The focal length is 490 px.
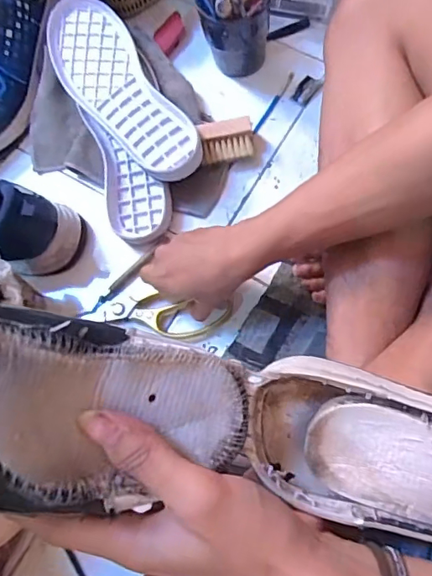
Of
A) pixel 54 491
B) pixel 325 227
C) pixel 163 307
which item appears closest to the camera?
pixel 54 491

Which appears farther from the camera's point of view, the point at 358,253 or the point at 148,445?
the point at 358,253

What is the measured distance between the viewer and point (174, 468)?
0.222 metres

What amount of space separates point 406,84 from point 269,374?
29.9 centimetres

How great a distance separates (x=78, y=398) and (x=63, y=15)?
57.1 cm

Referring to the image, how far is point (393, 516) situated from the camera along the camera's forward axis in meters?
0.275

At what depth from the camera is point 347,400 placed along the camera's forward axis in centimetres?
26.7

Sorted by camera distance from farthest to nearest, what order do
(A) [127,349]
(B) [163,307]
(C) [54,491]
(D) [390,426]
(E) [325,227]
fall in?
(B) [163,307] > (E) [325,227] > (D) [390,426] > (A) [127,349] > (C) [54,491]

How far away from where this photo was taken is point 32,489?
206 millimetres

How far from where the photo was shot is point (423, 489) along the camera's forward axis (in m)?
0.273

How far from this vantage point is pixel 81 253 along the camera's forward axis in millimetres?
608

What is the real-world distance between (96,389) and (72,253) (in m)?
0.380

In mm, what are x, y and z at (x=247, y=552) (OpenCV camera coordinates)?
(15, 116, 222)

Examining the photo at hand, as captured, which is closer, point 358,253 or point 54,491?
point 54,491

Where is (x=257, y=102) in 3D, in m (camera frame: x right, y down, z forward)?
(0.054, -0.238, 0.626)

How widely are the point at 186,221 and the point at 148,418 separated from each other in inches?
15.00

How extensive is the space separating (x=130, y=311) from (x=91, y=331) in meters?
0.327

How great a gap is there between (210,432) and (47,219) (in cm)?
37.2

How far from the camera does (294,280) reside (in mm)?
523

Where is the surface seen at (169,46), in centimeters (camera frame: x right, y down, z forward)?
(-5.9, -31.0, 63.3)

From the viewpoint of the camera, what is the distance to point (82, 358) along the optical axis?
0.222 meters

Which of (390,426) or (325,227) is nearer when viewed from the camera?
(390,426)

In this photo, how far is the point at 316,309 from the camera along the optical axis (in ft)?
1.682
